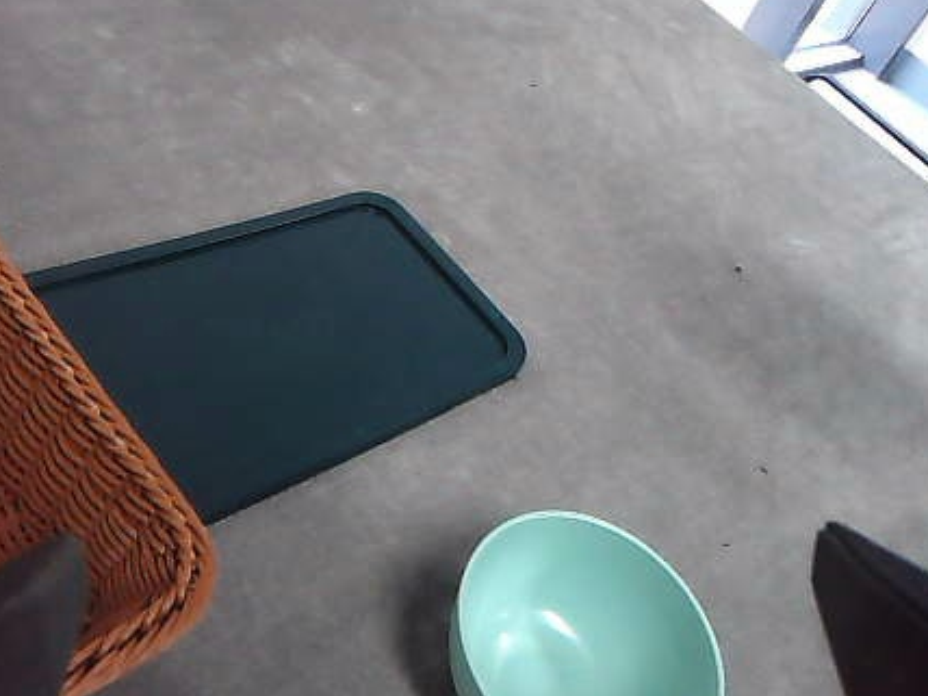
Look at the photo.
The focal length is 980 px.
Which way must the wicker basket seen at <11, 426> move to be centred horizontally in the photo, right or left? right
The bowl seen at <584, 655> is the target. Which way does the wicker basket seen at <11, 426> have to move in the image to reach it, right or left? right
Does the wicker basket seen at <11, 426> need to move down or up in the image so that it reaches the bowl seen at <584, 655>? down
